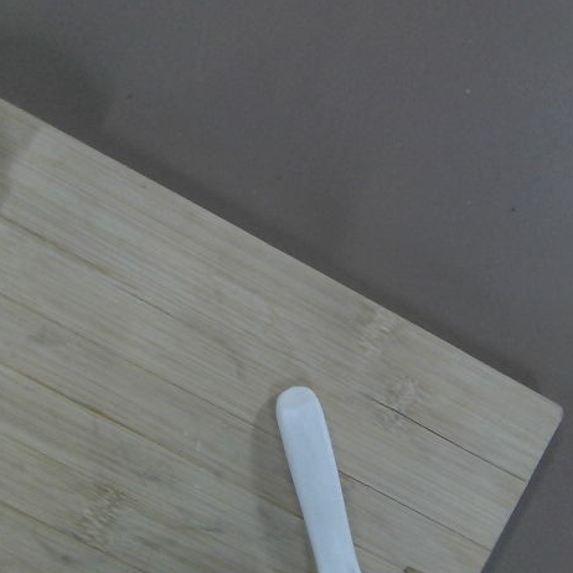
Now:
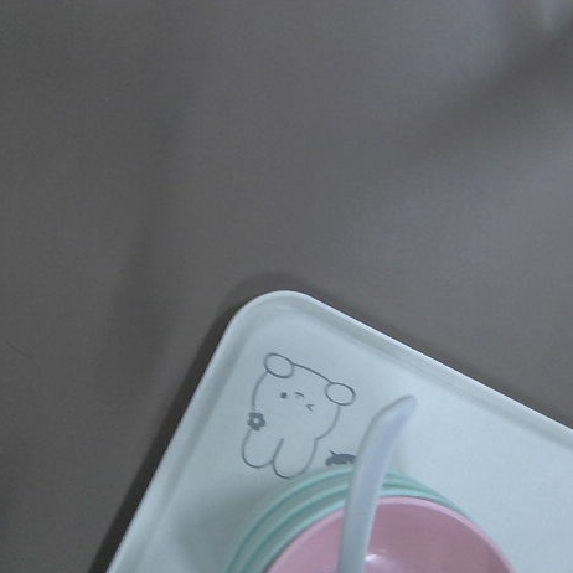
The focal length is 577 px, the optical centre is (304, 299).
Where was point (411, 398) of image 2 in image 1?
out of view
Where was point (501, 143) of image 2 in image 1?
out of view
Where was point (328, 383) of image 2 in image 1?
out of view
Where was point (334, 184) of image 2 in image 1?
out of view
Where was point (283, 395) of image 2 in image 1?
out of view
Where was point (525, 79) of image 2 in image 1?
out of view
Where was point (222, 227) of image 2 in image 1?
out of view
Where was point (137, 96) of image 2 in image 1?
out of view
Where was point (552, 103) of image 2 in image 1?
out of view
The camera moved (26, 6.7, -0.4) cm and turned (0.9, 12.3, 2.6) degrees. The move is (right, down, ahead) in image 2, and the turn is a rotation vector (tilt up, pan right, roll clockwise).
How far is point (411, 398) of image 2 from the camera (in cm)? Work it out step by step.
In image 1: out of view, so can't triangulate
Estimated depth ≈ 34.6 cm
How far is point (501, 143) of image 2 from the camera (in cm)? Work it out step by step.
In image 1: out of view, so can't triangulate
Estimated depth ≈ 37.5 cm
